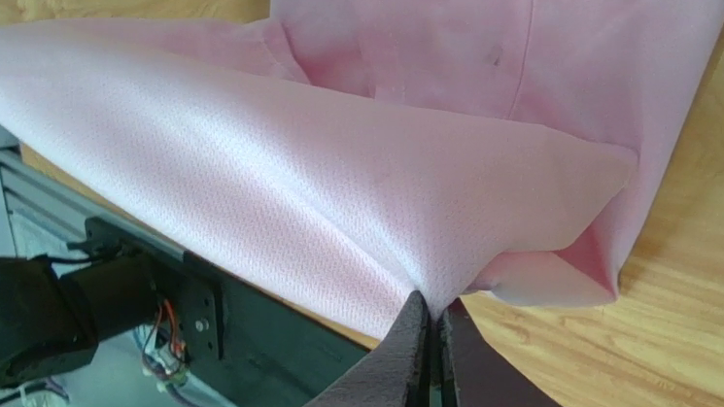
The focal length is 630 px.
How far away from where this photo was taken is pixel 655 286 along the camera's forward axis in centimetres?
25.6

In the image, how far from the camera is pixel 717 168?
0.746ft

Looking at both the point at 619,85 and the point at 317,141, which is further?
the point at 619,85

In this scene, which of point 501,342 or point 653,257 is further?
point 501,342

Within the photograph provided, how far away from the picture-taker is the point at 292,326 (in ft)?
1.475

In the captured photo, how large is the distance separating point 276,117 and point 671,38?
151 mm

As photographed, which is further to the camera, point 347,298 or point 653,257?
point 653,257

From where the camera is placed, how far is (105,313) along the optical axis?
51.4 cm

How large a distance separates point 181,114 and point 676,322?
21.2 cm

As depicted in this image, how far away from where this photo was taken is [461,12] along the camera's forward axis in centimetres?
28.6

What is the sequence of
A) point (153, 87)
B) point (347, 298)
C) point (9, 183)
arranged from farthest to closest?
1. point (9, 183)
2. point (153, 87)
3. point (347, 298)

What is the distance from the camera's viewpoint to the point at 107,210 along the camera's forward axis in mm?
607

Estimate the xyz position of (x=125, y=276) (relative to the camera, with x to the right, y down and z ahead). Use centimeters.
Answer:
(-18.9, 6.0, 53.3)

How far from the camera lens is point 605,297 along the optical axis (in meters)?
0.264

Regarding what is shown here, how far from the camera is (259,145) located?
0.577 ft

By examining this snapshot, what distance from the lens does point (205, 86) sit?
191 mm

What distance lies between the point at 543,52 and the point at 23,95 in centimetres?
19.4

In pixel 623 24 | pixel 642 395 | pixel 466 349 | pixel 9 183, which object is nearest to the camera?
pixel 466 349

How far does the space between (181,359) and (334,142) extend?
1.442 ft

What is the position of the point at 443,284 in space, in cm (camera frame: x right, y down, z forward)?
(1.9, 1.8, 14.0)

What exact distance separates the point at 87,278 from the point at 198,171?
381 mm

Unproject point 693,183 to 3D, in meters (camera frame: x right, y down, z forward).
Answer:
(0.132, -0.008, 0.235)

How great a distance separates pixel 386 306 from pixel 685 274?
0.513 ft
